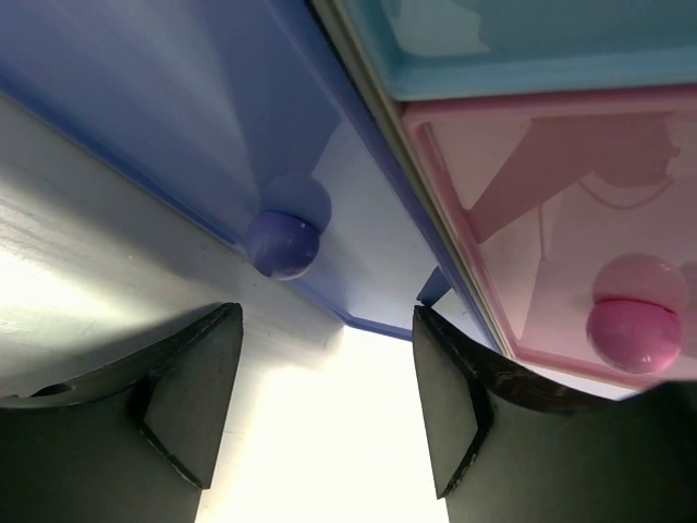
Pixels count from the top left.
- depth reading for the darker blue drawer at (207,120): 8.0 cm
